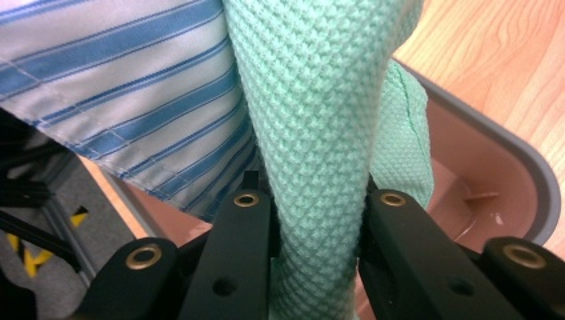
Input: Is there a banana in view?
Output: No
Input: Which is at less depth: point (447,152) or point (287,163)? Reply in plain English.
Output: Pretty sure it's point (287,163).
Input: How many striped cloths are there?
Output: One
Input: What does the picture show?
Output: A black gripper holds a mint-green textured cloth over a pinkish-brown bin, with a blue-and-white striped cloth beside it and a light wood surface behind.
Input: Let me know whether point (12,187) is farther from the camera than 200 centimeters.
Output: no
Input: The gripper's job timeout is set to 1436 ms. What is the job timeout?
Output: 1436 ms
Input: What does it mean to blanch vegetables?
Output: Boil them briefly, then chill in ice water
